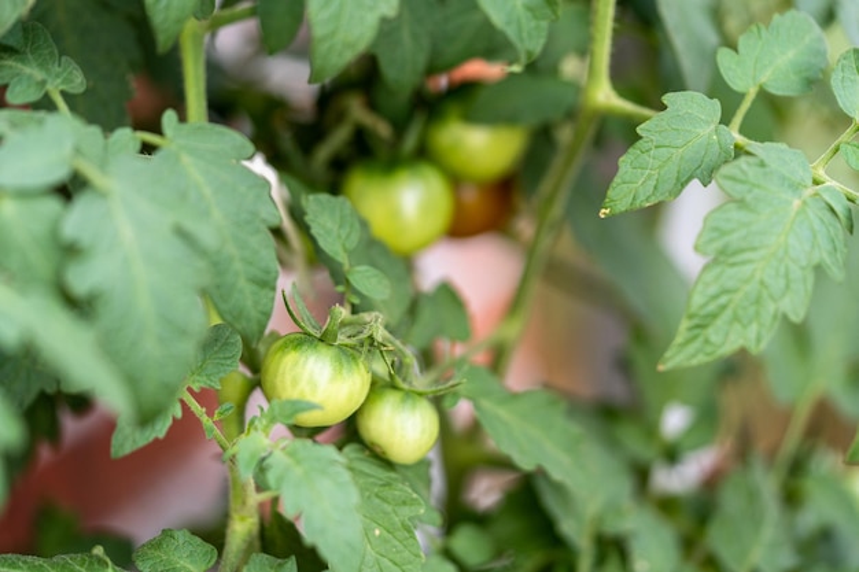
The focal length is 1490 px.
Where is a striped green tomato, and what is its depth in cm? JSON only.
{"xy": [316, 377], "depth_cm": 48.4}
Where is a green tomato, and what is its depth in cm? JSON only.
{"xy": [401, 202], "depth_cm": 66.5}
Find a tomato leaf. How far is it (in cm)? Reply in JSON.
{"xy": [128, 279], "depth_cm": 40.3}
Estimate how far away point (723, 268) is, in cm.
47.1
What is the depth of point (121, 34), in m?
0.57
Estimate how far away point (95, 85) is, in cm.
55.7
